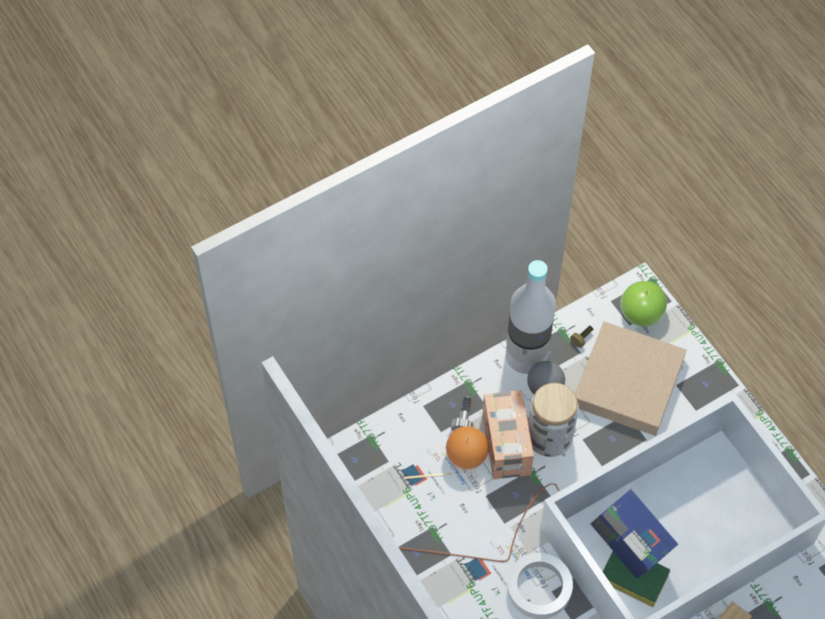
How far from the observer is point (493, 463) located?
2877mm

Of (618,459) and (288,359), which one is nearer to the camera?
(618,459)

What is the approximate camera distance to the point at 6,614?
11.337 feet

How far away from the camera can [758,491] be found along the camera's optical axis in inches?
114.31

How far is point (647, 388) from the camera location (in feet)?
9.714

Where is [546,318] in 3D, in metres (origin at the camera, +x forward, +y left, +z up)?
(2.856, -0.225, -0.016)

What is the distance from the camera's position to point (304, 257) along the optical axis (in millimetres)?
2918

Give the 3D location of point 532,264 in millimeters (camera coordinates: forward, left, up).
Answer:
(2775, -196, 73)

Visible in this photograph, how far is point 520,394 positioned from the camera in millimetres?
2907

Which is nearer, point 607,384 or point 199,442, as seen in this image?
point 607,384

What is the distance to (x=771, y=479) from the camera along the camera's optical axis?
2866mm

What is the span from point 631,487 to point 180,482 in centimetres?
110.9

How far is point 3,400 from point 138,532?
0.438 m

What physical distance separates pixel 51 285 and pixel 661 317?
1491 millimetres

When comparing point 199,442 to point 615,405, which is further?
point 199,442

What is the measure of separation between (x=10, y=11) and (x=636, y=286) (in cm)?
196.3

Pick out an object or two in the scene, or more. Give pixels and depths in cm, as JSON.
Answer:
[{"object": "bottle", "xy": [530, 321], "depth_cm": 285.2}, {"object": "sponge", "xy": [633, 586], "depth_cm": 278.9}]

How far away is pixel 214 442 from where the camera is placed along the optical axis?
11.959 feet
